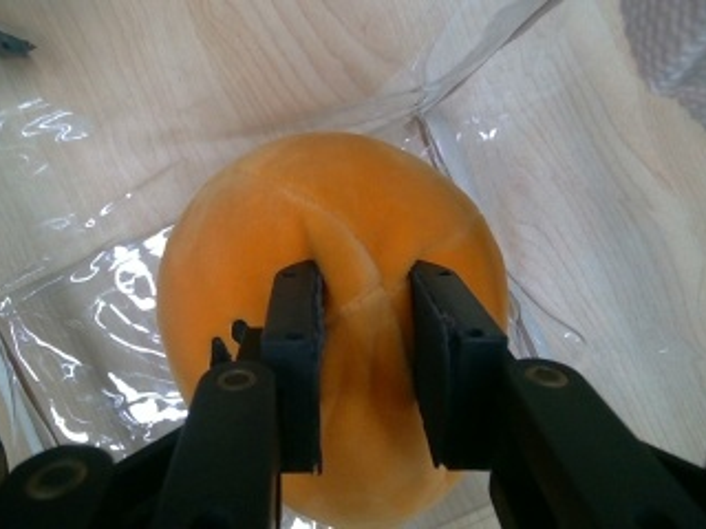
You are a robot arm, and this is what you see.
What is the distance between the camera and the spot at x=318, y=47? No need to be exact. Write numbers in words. Twenty-three centimetres.
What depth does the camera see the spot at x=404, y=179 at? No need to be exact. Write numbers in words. Thirteen centimetres.
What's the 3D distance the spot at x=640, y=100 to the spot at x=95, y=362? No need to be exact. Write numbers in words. Thirty centimetres.
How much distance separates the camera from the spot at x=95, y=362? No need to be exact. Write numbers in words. Twenty-three centimetres.
